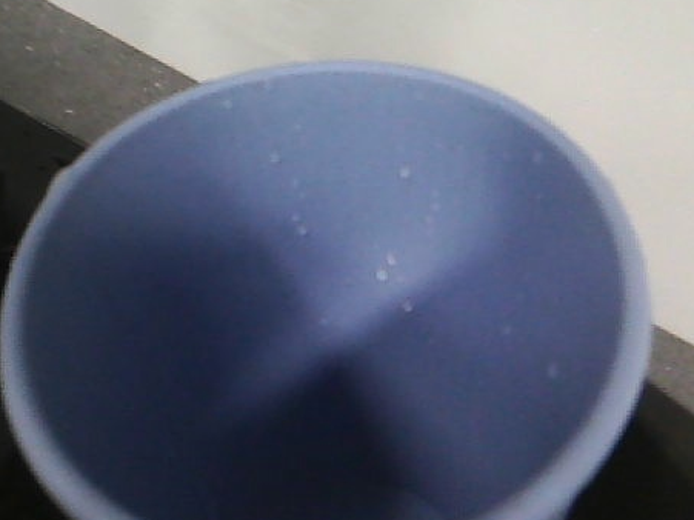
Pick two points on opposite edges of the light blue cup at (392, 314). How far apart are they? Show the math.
Real span: about 6.8 cm
Edge pixels: (0, 314), (650, 314)
Apparent span = 650 - 0 = 650 px
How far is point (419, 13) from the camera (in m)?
0.42
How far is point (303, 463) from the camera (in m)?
0.14
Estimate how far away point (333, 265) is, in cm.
13.2
